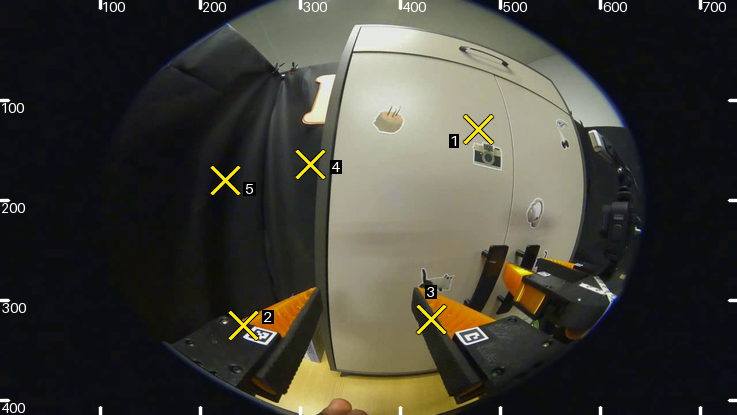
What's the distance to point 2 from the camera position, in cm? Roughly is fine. ~6 centimetres
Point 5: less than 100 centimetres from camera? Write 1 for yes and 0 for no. 1
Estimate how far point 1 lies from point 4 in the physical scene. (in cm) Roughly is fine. ~58 centimetres
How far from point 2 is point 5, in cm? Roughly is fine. ~65 centimetres
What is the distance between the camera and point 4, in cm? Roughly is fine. ~64 centimetres
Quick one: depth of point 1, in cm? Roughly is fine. ~20 centimetres
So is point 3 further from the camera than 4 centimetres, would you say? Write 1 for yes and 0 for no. 1
